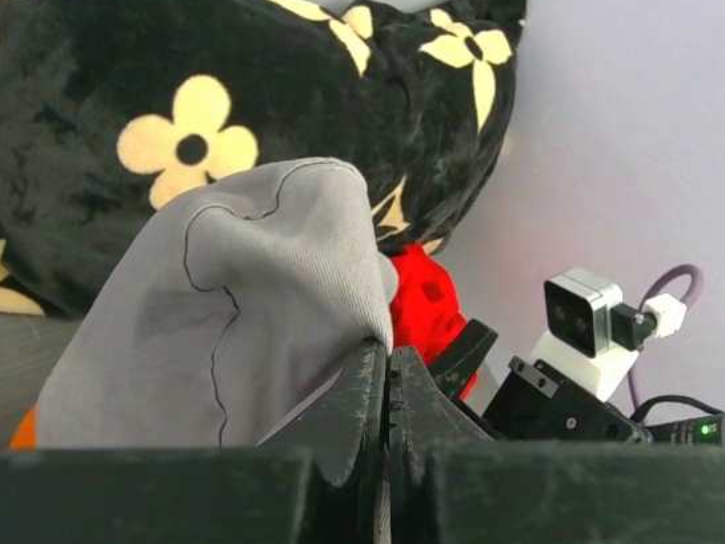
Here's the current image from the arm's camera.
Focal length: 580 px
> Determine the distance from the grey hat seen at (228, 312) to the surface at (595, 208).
26.6 inches
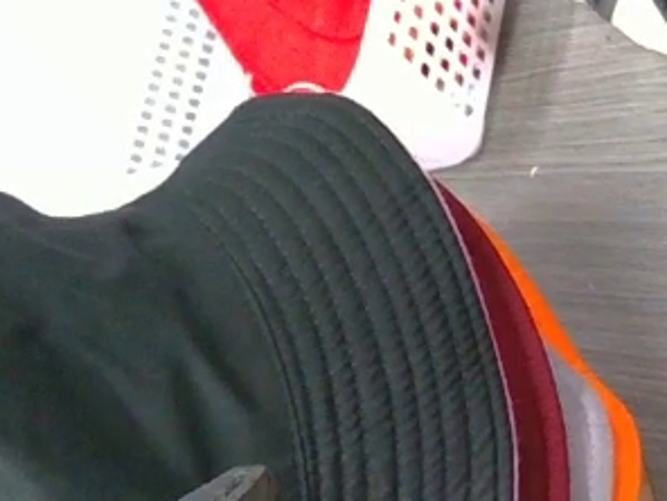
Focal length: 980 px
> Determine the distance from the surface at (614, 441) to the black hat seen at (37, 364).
6.2 inches
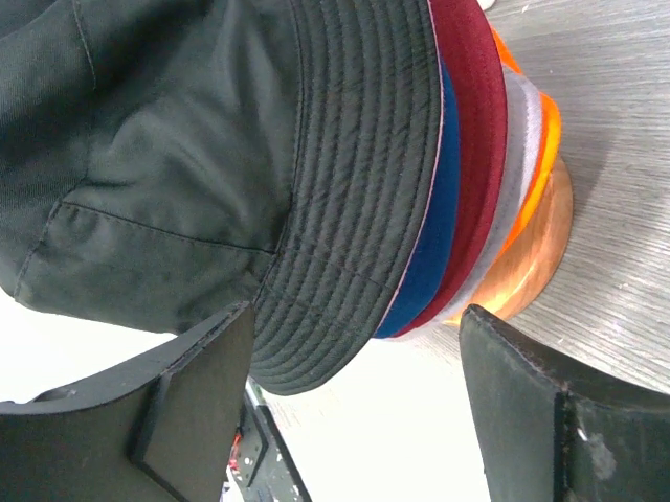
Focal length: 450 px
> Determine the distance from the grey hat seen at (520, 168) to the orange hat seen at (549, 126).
1.1 inches
